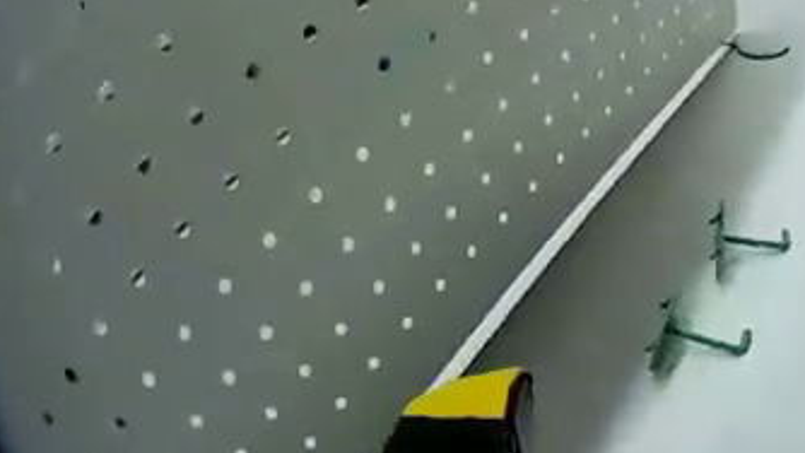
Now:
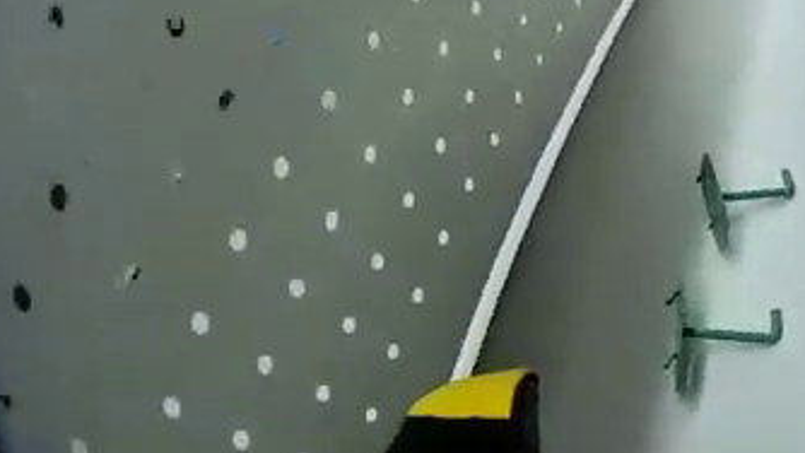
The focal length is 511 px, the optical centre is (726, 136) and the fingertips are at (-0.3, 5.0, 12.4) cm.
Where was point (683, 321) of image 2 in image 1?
[669, 321]
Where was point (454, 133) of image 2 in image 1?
[499, 173]
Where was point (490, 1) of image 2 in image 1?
[548, 75]
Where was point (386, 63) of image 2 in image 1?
[457, 105]
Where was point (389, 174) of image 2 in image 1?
[437, 191]
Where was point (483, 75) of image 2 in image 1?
[532, 134]
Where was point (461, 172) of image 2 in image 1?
[498, 206]
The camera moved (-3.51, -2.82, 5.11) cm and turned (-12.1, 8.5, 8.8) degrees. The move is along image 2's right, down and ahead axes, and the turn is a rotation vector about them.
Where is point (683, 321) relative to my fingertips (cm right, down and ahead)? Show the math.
In image 1: (669, 321)
Lens distortion: small
Corrected for the turn = (669, 321) rotated by (12.1, -8.5, -8.8) degrees = (616, 221)
Shift in y = 221 - 321 = -100 px
Pixels from centre = 221 - 136 = 85 px
Depth = (focal length * move down - pixels from centre * move ahead) / shift = (511 * (-2.82) - 85 * 5.11) / (-100) = (-1441.02 - 434.35) / (-100) = -1875.37 / (-100) = 18.8 cm
Right of the camera: about -1.7 cm
Down from the camera: about 7.1 cm
Offset = (right, down, depth) - fingertips = (-1.7, 7.1, 18.8) - (-0.3, 5.0, 12.4) = (-1.4, 2.1, 6.4) cm
Would the fingertips close on that exact spot? no
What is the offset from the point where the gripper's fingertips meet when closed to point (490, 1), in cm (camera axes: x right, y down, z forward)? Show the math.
In image 1: (548, 75)
Lens distortion: too large to triangulate
Depth: about 19.5 cm
Right of the camera: about -10.0 cm
Down from the camera: about -5.7 cm
Offset = (right, down, depth) - fingertips = (-10.0, -5.7, 19.5) - (-0.3, 5.0, 12.4) = (-9.7, -10.7, 7.1) cm
Would the fingertips close on that exact spot? no
